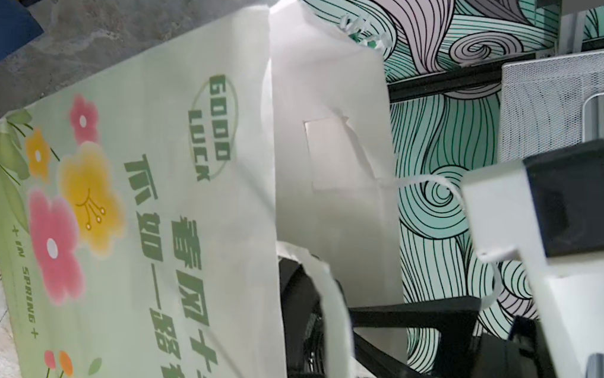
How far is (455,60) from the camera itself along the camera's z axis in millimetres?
871

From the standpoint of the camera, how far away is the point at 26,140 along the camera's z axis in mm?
216

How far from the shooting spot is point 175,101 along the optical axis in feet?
0.48

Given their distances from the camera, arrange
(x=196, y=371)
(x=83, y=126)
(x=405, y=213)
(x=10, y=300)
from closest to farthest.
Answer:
1. (x=196, y=371)
2. (x=83, y=126)
3. (x=10, y=300)
4. (x=405, y=213)

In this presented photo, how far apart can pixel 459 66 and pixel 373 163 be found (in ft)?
2.42

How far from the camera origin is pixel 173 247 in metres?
0.15

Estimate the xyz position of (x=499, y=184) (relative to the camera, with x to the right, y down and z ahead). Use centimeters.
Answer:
(6.5, 0.0, 14.9)

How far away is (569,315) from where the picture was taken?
15.0 centimetres

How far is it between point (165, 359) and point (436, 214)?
0.77 m

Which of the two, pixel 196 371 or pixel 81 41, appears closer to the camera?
pixel 196 371

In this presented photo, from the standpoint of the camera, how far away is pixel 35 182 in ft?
0.71

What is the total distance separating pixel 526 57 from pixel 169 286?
2.851ft

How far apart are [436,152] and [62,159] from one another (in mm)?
801

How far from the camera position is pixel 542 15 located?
74.8cm

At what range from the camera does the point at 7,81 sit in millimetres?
287

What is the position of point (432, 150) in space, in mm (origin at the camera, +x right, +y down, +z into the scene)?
(259, -68, 894)

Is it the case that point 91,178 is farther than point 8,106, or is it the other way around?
point 8,106

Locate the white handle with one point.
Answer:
[334, 352]
